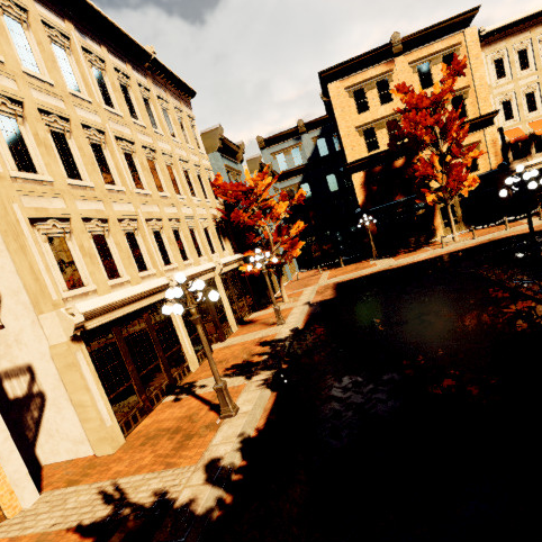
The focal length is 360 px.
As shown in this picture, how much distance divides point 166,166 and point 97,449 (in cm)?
1241

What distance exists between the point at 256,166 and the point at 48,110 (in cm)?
2304

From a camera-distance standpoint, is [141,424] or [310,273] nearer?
[141,424]

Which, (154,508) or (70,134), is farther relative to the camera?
(70,134)

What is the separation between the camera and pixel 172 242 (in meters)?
15.0

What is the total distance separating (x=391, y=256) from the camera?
90.5 feet

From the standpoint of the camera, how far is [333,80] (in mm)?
29526

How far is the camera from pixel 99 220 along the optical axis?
11.2 metres

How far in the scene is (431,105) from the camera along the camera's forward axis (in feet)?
79.5

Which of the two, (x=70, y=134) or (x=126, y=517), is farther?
(x=70, y=134)

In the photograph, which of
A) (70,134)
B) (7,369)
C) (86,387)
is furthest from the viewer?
(70,134)

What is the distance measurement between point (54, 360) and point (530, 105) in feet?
111

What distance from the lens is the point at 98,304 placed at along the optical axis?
962 cm

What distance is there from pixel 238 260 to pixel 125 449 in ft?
46.7

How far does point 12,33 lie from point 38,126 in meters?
2.79

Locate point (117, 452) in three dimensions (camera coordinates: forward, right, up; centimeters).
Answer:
(870, -380, -453)

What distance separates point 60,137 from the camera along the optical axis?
36.1 feet

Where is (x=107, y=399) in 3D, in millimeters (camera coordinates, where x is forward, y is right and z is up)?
(9091, -4163, -3314)

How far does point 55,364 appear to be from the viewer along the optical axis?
29.0 feet

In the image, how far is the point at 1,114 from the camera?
9.26 metres

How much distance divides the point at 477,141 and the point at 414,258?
11483 mm

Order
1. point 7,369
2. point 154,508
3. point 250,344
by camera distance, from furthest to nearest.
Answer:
point 250,344, point 7,369, point 154,508

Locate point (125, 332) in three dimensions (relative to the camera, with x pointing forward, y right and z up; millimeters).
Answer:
(10829, -4340, -1876)
